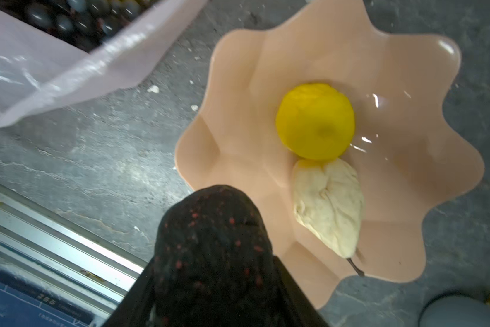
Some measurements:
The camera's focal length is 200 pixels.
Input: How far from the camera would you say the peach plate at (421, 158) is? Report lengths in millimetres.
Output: Around 186 mm.
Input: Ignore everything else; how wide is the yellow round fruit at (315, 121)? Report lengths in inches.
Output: Just about 2.7 in.
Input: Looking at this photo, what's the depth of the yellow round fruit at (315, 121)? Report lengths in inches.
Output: I'd estimate 6.6 in.
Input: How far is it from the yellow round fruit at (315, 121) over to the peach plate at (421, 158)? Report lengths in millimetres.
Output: It's about 114 mm.
